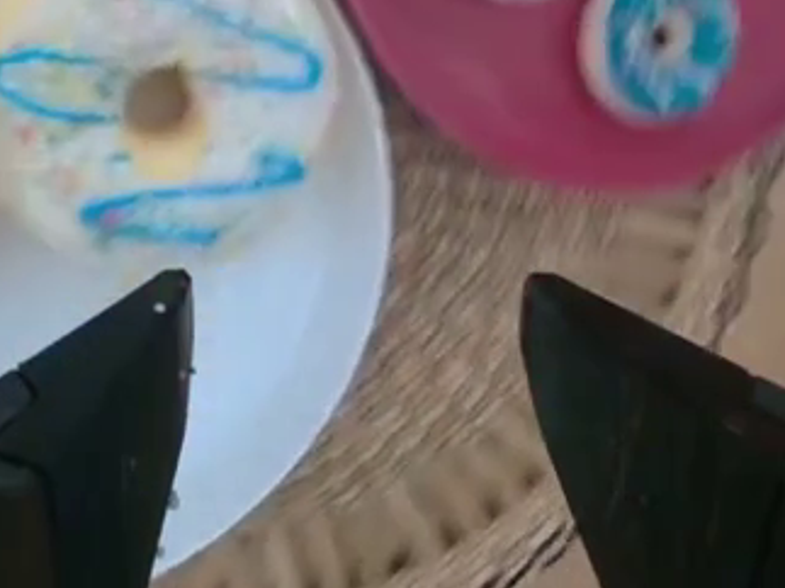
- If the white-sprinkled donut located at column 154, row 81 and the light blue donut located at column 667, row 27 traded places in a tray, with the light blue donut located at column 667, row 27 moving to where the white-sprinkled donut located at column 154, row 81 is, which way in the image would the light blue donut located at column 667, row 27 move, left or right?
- left
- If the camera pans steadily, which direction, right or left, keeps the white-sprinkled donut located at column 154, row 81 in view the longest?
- left
